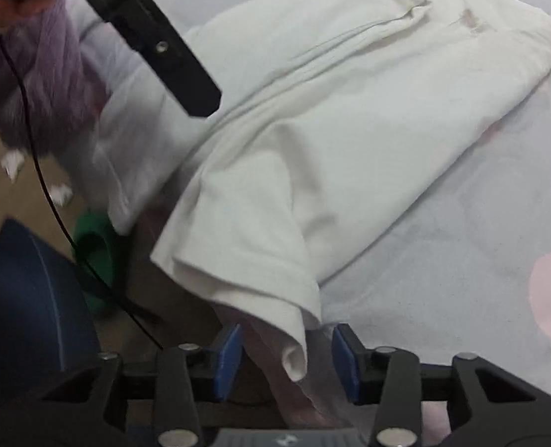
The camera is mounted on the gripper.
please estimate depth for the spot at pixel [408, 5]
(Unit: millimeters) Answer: roughly 359 mm
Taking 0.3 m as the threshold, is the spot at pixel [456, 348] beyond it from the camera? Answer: no
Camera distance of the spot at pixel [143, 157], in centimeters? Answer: roughly 25.6 cm
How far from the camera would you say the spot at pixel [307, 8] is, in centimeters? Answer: roughly 32.2 cm
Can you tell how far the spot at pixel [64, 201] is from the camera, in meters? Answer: roughly 0.842 m
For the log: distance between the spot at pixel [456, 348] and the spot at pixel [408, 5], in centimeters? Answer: roughly 37.2 cm
